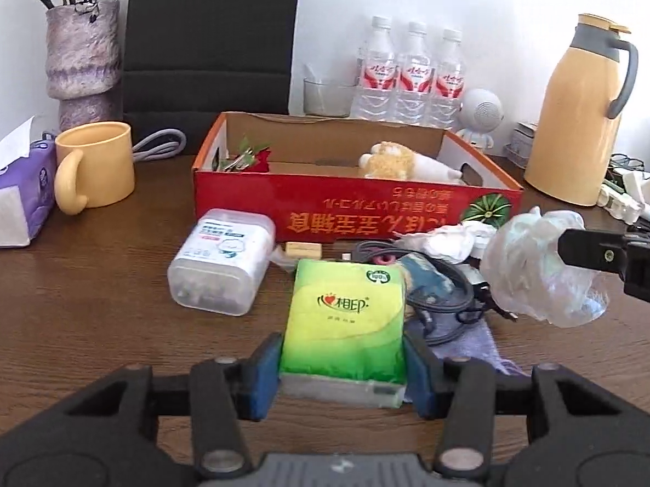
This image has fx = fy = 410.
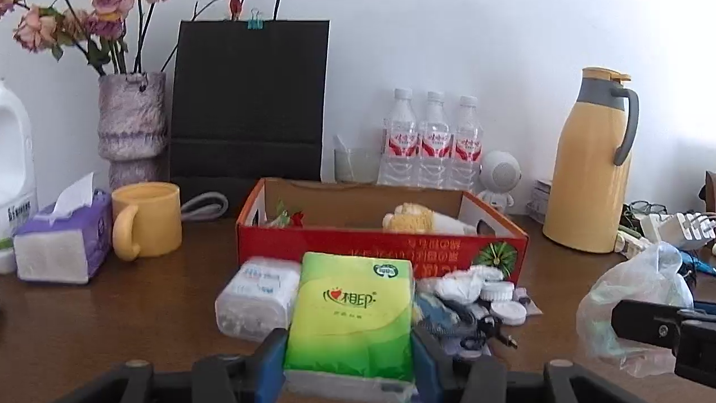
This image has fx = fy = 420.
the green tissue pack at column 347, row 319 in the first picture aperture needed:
45 millimetres
